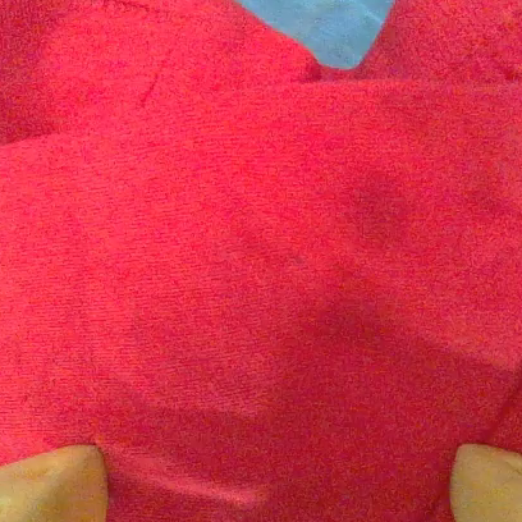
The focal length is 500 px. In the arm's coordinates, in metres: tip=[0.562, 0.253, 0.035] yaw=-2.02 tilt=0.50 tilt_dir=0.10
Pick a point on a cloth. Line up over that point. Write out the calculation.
Cloth: pixel (165, 242)
Going straight down, the gripper lands at: (279, 468)
Error right in the image ≈ -0.020 m
Error up in the image ≈ 0.042 m
Image right, in the arm's axes = (cos(yaw), sin(yaw)) = (cos(-2.02), sin(-2.02)) = (-0.434, -0.901)
Image up, in the arm's axes = (-sin(yaw), cos(yaw)) = (0.901, -0.434)
Move = error right * image right + error up * image up = -0.020 * (-0.434, -0.901) + 0.042 * (0.901, -0.434) = (0.047, 0.000) m
New position = tip + move = (0.562, 0.253) + (0.047, 0.000) = (0.609, 0.253) m
Distance to move = sqrt(0.047^2 + 0.000^2) = 0.047 m
Lined up to begin with (within 0.02 m)? 0.047 >= 0.02, so no
